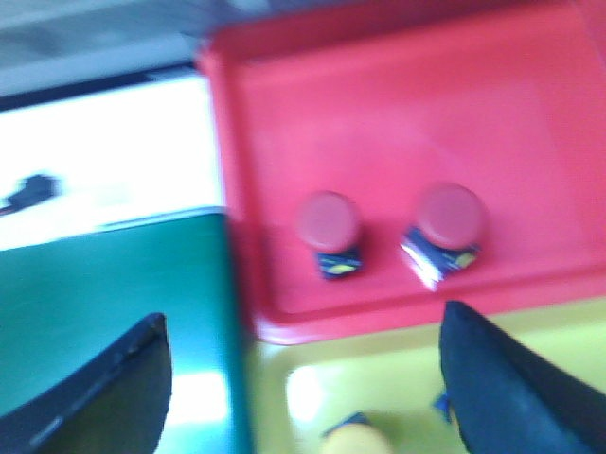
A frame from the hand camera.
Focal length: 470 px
- To reach the red tray at (373,101) in this image, which way should the red button at (329,227) go vertically?
- Up
- Seen in this image, does the red button at (329,227) lie right or left of the gripper?
- Right
- So, the yellow button at (352,439) or the yellow tray at (383,375), which would you say is farther from the gripper's fingertips?
- The yellow tray
- As seen from the wrist camera, should the red tray at (373,101) be pushed left or right so that it lines up with the gripper?
- Left
- Does the yellow button at (352,439) lie closer to the camera than the red tray at (373,101), or farther from it?
- Closer
